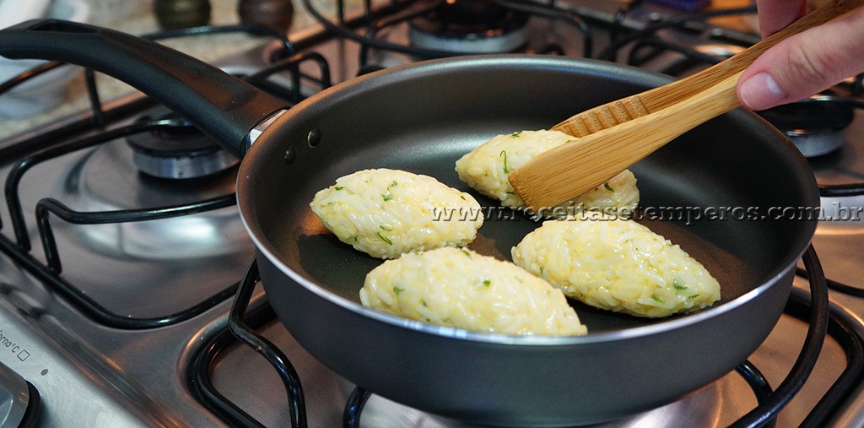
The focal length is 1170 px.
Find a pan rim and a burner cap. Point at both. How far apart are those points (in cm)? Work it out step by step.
Pan rim: pixel (479, 335), depth ≈ 39.9 cm
Burner cap: pixel (177, 150), depth ≈ 59.0 cm
Gap across the image ≈ 16.3 cm
Depth gap = 59.0 − 39.9 = 19.1 cm
Straight-line distance = √(gap across the image² + depth gap²) = √(16.3² + 19.1²) = 25.1 cm
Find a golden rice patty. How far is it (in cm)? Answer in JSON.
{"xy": [469, 295], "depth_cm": 45.1}
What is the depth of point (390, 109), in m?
0.585
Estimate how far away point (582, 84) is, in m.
0.585
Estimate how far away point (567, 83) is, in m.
0.588
